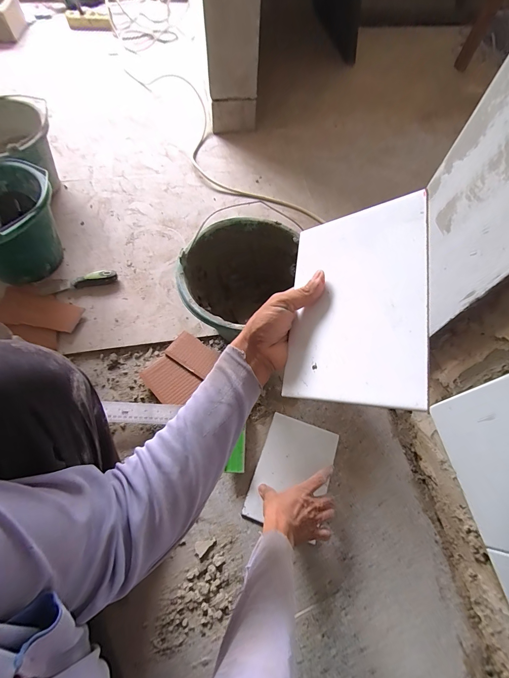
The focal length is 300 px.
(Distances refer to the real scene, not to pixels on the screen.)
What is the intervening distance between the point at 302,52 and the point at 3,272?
4.264 ft

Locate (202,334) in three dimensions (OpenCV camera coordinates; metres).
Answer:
(-0.121, -0.008, 0.683)

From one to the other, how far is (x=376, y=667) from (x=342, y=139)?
134.8 cm

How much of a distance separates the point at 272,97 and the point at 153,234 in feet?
2.24

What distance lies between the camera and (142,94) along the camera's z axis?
3.598 feet

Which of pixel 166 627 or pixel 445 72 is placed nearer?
pixel 166 627

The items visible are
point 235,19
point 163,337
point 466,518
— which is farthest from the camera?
point 235,19

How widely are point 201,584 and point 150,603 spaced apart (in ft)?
0.28

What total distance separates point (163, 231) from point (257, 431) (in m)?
0.60

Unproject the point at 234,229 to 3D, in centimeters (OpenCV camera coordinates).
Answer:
(-4.4, -23.4, 63.2)

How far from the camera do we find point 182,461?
29.7 cm

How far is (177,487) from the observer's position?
288 mm

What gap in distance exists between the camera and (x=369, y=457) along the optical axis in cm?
59.4

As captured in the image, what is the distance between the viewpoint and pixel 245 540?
52.8 cm

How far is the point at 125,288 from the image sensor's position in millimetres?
734

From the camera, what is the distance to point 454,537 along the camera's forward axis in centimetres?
50.4

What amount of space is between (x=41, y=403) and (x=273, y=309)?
0.708 ft

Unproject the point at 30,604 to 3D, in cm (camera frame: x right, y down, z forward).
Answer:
(-14.9, 17.7, 19.6)

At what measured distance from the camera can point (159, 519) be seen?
280mm

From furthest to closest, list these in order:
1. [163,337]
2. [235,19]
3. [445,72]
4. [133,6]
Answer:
[133,6] > [445,72] > [235,19] > [163,337]

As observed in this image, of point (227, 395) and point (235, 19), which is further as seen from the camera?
point (235, 19)

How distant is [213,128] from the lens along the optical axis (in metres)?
1.04

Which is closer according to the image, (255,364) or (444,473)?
(255,364)
